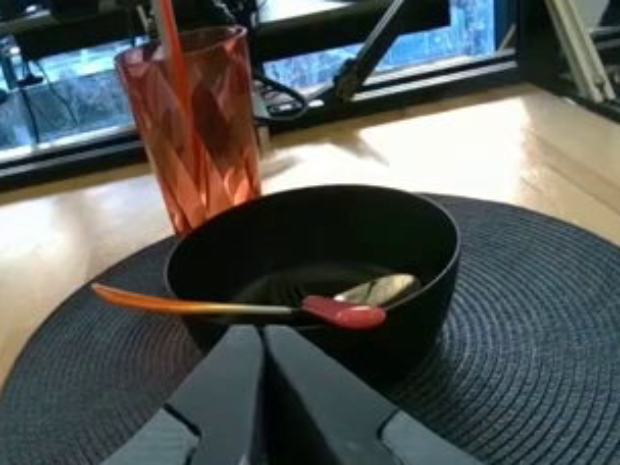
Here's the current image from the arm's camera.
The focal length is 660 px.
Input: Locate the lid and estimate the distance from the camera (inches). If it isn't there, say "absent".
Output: absent
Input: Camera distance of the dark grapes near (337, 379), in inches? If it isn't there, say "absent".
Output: absent
